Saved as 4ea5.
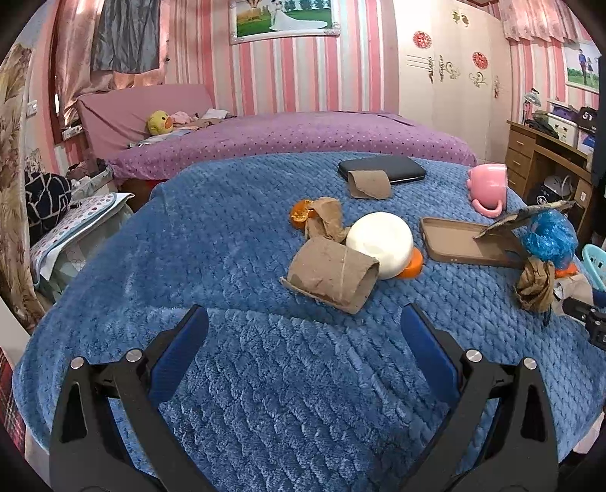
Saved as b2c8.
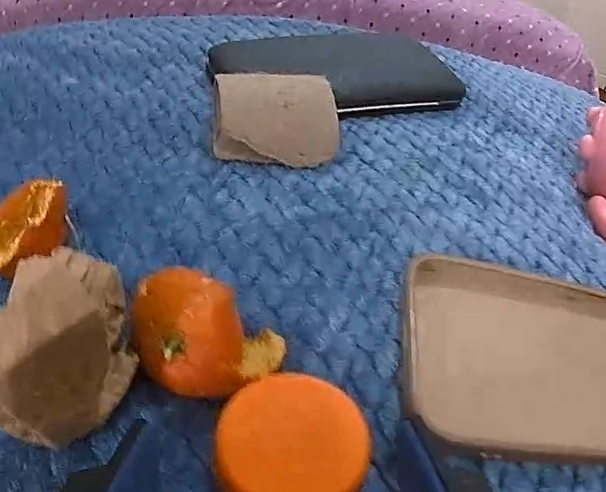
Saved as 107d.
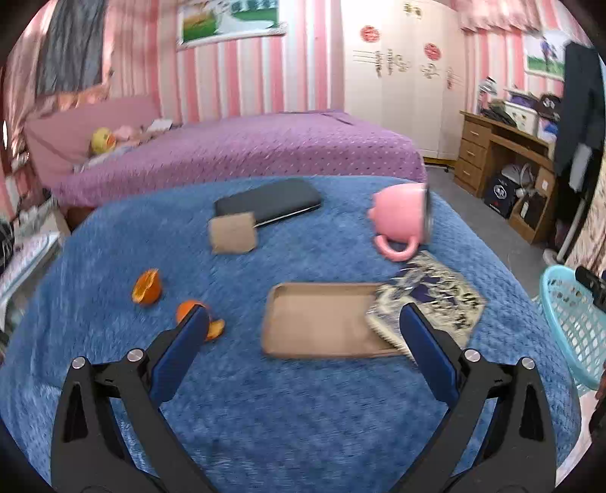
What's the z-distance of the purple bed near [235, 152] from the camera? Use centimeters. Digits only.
89

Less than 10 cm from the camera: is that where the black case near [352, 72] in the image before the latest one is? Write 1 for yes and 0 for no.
0

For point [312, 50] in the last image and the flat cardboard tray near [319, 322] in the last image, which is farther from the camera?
point [312, 50] in the last image

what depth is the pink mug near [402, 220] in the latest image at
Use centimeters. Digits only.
25

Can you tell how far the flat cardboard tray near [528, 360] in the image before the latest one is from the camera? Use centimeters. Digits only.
15

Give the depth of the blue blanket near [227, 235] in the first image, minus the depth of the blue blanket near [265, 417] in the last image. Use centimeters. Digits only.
13

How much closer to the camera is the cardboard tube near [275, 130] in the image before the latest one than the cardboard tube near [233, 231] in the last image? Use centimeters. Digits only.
6

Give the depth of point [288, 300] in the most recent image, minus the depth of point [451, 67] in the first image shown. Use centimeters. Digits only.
-134

